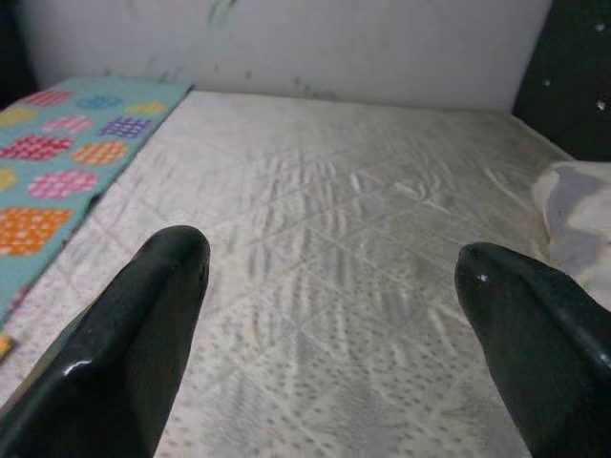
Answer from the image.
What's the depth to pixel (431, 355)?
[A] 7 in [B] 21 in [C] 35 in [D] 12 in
[B] 21 in
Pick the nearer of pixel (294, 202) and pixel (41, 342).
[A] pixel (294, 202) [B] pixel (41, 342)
[B] pixel (41, 342)
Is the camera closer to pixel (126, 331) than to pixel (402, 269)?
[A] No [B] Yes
[B] Yes
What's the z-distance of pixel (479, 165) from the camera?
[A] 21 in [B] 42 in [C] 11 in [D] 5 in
[B] 42 in
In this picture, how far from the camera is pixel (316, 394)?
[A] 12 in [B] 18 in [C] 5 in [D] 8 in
[B] 18 in
